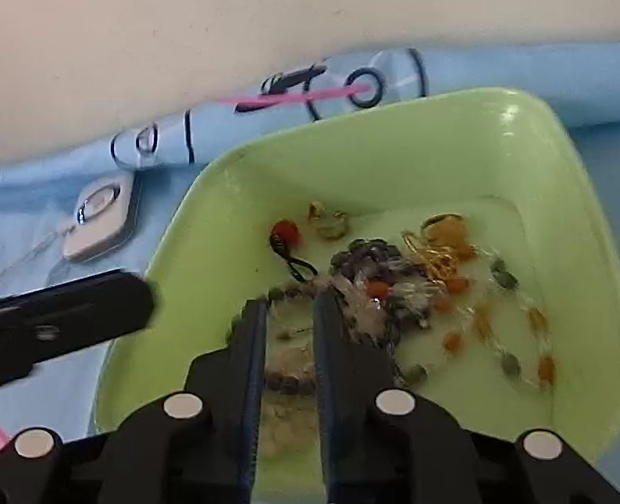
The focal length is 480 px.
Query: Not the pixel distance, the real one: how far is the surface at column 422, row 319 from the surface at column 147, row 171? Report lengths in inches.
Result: Around 9.3in.
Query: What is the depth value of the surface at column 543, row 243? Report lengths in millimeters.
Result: Around 177mm.
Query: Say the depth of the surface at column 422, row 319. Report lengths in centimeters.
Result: Around 18.9cm.
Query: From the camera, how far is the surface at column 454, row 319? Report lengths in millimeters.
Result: Around 184mm.
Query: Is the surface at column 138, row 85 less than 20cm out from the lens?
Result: No.
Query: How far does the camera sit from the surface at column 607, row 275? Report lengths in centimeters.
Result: Around 11.9cm.
